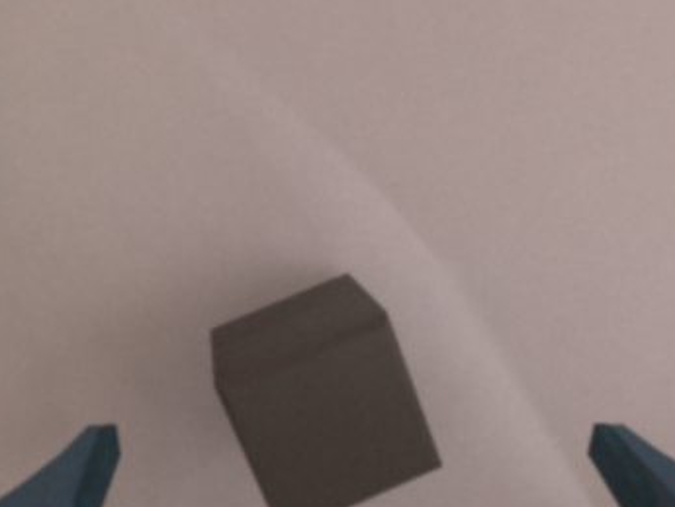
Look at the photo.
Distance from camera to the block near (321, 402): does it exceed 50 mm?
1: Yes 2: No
1
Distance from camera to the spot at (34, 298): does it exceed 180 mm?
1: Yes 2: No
2
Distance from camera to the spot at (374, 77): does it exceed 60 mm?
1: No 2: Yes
2
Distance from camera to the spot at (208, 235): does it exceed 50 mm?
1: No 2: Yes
2
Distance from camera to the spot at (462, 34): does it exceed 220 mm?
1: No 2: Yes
1
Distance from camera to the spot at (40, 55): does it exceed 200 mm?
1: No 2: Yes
1
